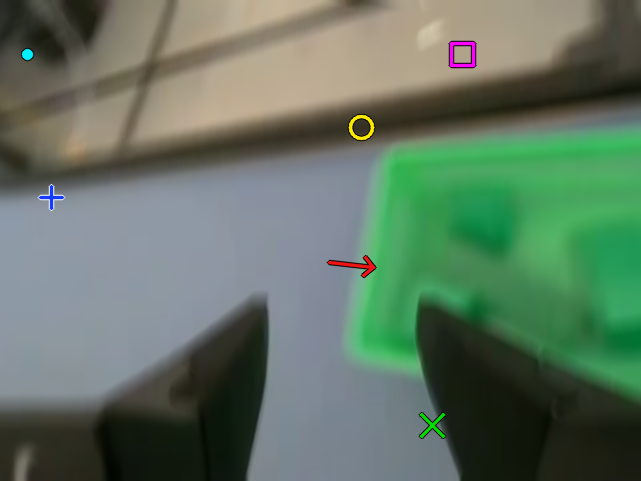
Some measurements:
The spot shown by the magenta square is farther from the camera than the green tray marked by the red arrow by 108.2 cm.
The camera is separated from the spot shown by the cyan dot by 307.8 cm.
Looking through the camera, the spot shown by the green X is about 23.4 cm away.
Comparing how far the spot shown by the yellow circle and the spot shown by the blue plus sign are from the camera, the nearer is the spot shown by the yellow circle.
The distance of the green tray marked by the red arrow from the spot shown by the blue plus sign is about 46.5 cm.
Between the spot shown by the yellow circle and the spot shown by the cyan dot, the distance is 376.1 cm.
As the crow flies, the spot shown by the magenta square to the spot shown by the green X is 130.0 cm.
